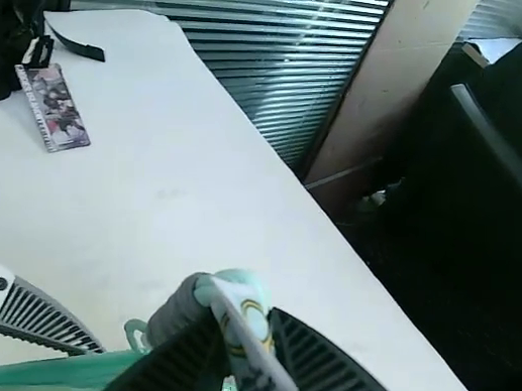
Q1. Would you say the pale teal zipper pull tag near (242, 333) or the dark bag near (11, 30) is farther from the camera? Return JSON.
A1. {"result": "dark bag"}

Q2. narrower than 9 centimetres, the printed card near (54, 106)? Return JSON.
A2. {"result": true}

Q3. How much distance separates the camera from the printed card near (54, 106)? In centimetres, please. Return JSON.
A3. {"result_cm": 50.1}

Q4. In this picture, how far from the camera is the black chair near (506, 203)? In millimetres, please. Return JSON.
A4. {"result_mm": 558}

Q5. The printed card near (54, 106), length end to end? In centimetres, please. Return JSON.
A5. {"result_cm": 9.4}

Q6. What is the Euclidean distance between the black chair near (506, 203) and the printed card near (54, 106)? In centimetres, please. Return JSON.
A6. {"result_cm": 53.8}

